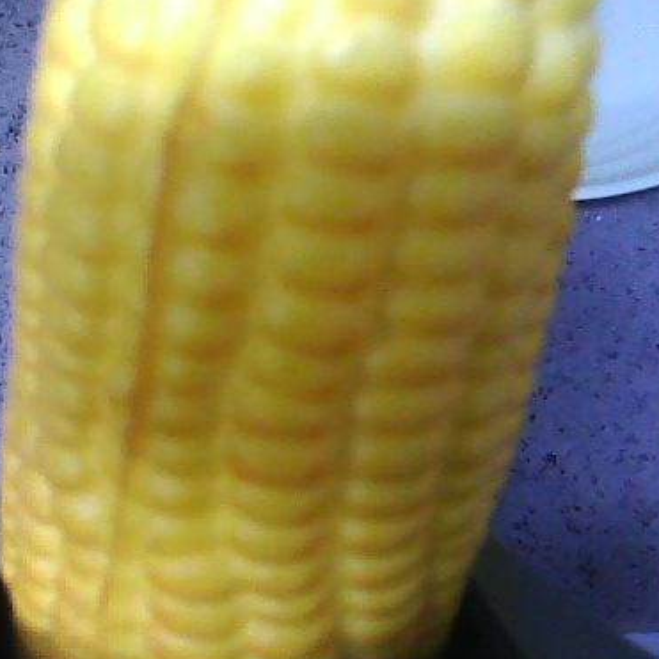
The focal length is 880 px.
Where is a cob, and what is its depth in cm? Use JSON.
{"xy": [309, 127], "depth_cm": 6.2}
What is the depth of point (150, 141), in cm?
6.4
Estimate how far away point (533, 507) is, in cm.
23.2
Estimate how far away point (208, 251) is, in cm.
6.6
